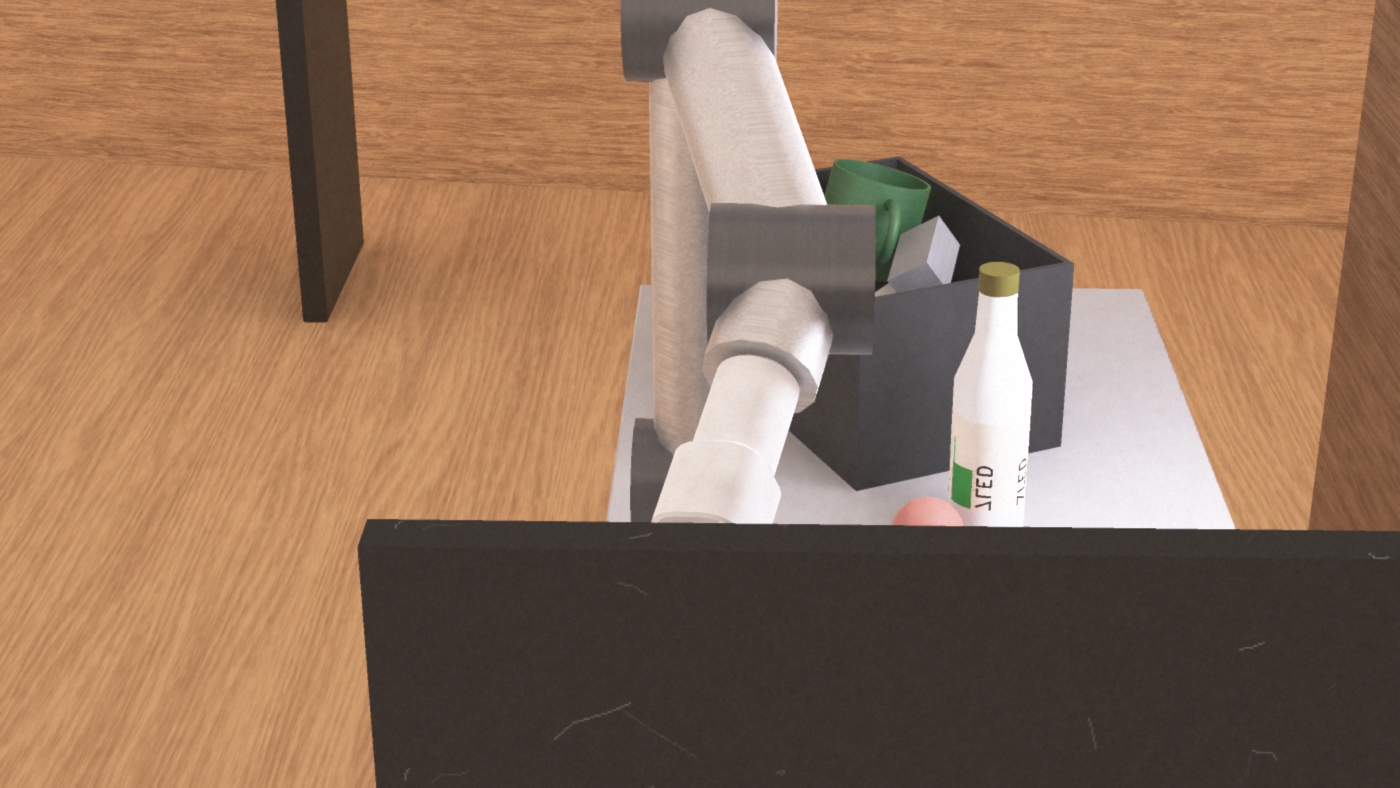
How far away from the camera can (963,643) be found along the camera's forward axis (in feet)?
2.53

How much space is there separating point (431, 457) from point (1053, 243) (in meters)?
1.55

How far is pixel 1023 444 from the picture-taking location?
1.73 metres

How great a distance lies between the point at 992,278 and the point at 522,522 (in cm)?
94.8

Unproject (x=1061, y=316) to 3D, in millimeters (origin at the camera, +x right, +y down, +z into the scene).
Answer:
(303, -65, 1875)

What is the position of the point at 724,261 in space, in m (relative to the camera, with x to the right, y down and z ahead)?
(0.013, -0.070, 1.177)

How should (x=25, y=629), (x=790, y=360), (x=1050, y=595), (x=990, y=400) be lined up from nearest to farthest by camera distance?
1. (x=1050, y=595)
2. (x=790, y=360)
3. (x=990, y=400)
4. (x=25, y=629)

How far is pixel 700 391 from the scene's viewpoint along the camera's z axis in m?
1.39

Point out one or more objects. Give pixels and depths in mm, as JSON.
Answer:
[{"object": "block", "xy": [924, 257], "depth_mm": 1883}]

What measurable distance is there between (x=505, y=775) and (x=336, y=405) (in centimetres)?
322.6

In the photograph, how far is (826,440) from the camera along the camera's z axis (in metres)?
1.89

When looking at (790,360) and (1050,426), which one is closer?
(790,360)

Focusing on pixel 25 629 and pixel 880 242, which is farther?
pixel 25 629

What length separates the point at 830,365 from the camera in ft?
6.10

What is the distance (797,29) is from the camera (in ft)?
15.59

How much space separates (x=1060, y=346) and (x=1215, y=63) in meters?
2.92

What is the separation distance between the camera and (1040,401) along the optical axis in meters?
1.90

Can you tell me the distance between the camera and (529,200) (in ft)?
16.15
